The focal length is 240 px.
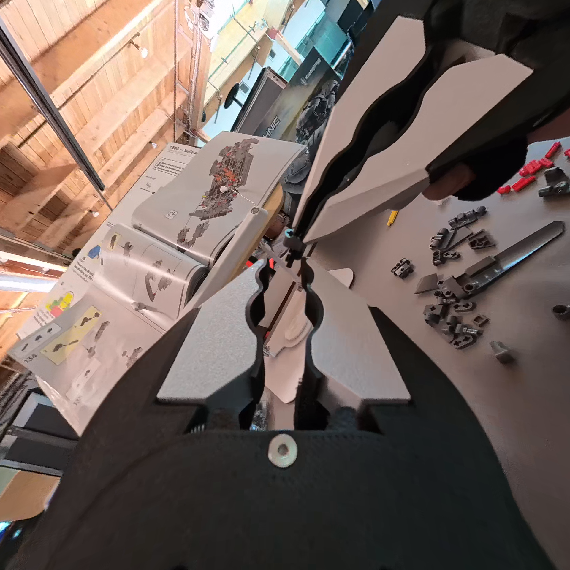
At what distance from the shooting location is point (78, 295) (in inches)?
15.26

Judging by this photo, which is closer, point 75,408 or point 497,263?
point 497,263

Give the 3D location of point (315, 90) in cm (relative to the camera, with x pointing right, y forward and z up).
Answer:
(8.0, 62.2, 50.5)

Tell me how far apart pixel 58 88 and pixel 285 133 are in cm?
374.1

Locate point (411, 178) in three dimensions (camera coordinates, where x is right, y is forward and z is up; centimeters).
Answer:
(5.2, 9.9, 4.4)

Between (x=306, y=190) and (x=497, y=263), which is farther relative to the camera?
(x=497, y=263)

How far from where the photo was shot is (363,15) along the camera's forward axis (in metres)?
1.90

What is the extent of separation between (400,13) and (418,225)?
0.25m

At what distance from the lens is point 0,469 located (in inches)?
136.40

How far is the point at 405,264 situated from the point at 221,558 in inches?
11.62

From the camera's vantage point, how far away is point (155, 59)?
4.21m

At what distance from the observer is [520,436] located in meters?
0.14

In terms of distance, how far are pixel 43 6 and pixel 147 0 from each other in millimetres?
1317

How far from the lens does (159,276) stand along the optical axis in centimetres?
31.7

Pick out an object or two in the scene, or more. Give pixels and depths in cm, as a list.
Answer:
- grey bench (511, 416): 14.8 cm
- instruction booklet (215, 191): 38.7 cm

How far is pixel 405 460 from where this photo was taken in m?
0.05

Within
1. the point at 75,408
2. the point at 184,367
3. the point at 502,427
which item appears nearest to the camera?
the point at 184,367

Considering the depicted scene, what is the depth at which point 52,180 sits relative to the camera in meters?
3.55
